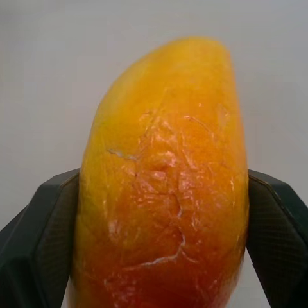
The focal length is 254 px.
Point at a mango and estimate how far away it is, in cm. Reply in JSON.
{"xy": [163, 186], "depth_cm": 6.4}
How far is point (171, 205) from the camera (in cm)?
6.3
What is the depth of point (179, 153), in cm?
6.6
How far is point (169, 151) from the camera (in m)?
0.066
